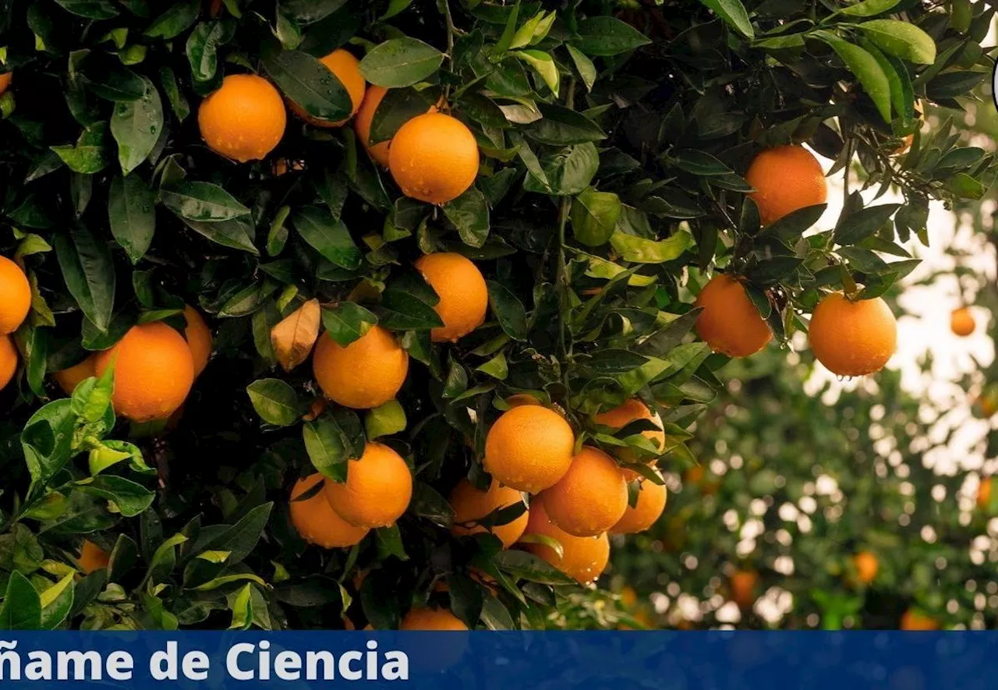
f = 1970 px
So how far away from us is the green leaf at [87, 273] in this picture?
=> Approx. 1.50 m.
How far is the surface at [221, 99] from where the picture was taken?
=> Approx. 1.46 m.
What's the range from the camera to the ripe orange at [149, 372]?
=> Approx. 1.51 m.
